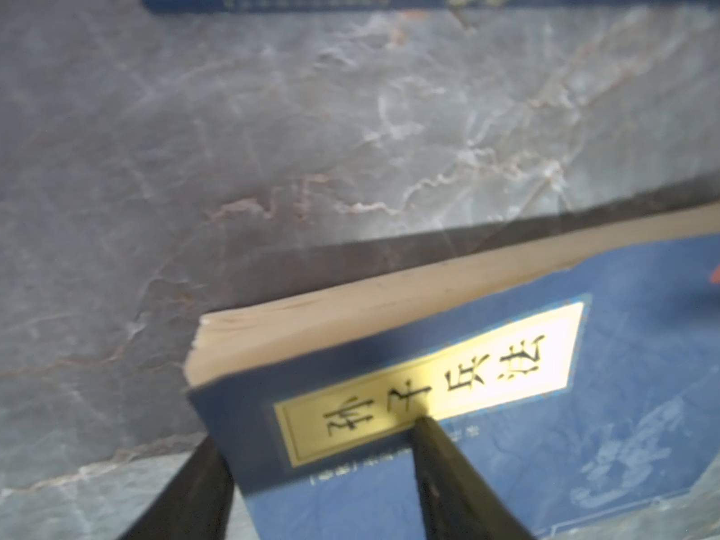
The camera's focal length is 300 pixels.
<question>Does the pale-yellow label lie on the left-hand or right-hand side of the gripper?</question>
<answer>right</answer>
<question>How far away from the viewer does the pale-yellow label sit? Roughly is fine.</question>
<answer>80 millimeters</answer>
